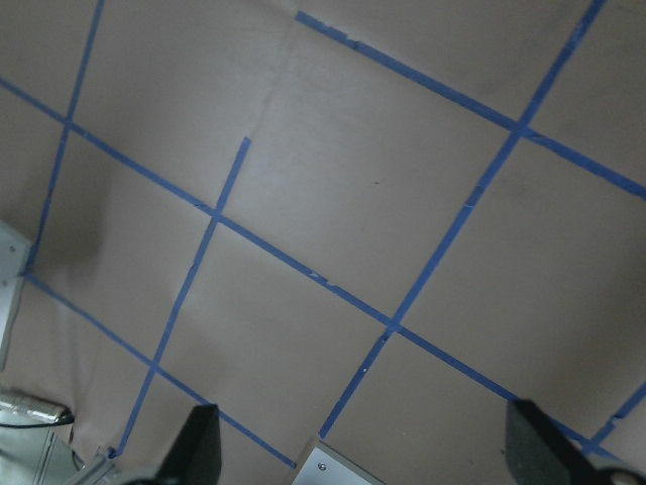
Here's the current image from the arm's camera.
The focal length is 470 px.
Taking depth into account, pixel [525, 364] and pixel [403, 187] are twenty-two centimetres apart.
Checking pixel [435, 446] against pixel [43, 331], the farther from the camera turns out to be pixel [43, 331].
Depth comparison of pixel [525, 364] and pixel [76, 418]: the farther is pixel [76, 418].
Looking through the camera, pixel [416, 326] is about fifty-two centimetres away.
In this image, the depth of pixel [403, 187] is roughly forty-nine centimetres.
